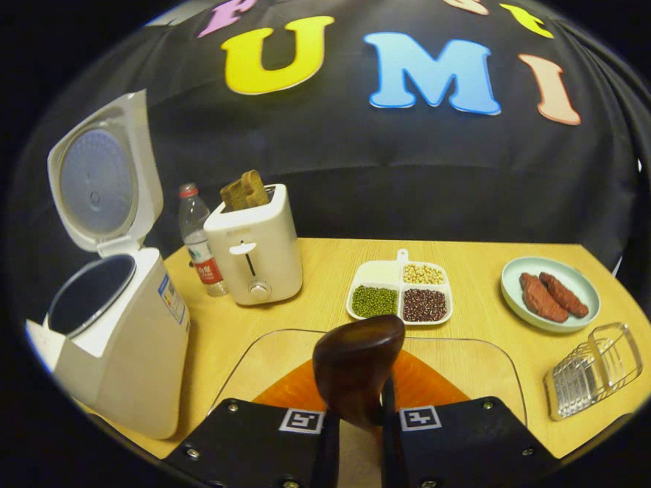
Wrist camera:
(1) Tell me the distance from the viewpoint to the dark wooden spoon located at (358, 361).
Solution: 6.6 cm
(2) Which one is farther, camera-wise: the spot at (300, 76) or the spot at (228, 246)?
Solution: the spot at (300, 76)
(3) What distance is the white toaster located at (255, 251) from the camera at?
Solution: 30.4 cm
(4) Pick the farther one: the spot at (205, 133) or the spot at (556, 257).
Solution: the spot at (205, 133)
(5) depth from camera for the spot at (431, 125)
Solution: 45.0 cm
